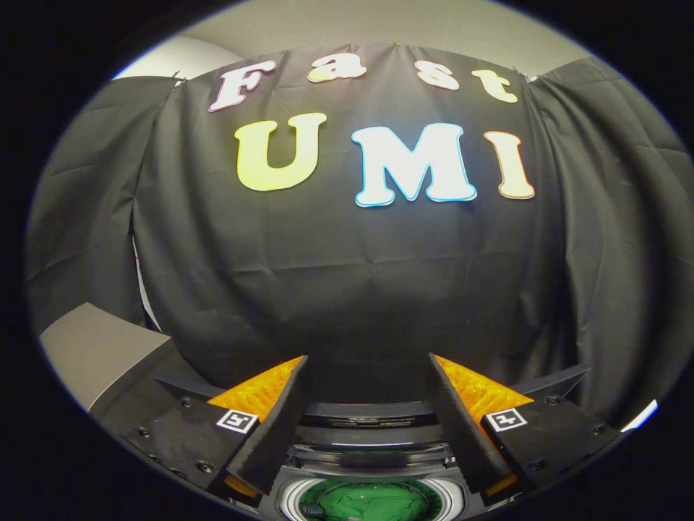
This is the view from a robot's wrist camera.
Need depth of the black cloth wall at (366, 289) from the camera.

about 28.3 inches

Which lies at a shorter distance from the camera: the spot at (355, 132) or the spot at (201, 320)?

the spot at (355, 132)

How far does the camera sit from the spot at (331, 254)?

about 28.5 inches

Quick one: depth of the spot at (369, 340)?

about 29.5 inches

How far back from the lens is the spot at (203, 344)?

about 31.6 inches

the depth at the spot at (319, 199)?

about 28.1 inches

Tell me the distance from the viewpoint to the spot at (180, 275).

about 29.5 inches

